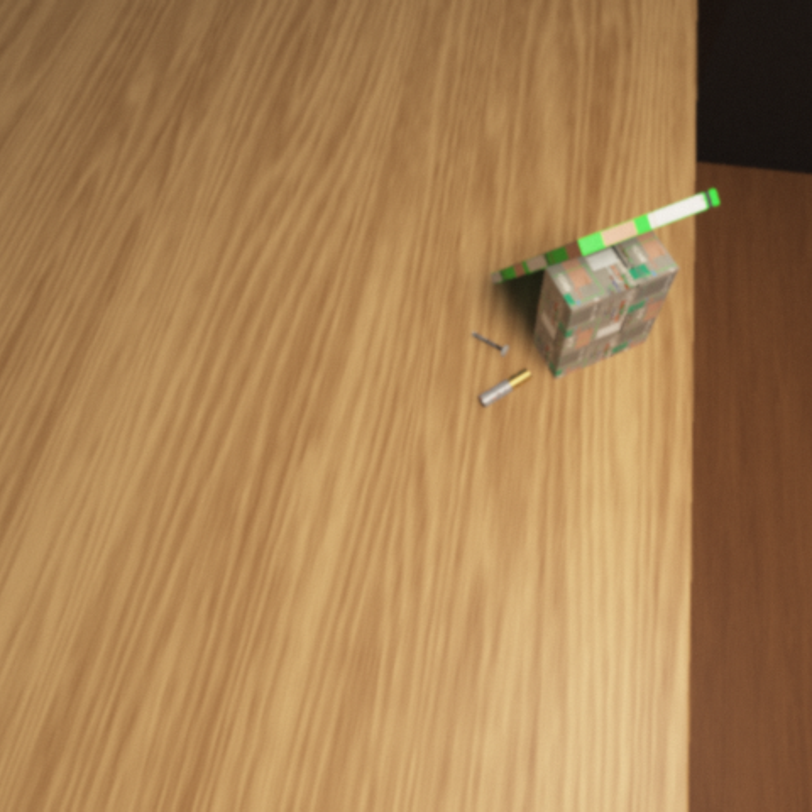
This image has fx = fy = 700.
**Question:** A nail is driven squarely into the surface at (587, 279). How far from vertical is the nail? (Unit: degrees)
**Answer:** 0

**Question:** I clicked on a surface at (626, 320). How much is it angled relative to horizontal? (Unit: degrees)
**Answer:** 90

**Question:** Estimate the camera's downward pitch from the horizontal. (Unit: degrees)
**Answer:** 64

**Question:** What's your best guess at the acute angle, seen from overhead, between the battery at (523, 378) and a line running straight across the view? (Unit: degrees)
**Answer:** 32

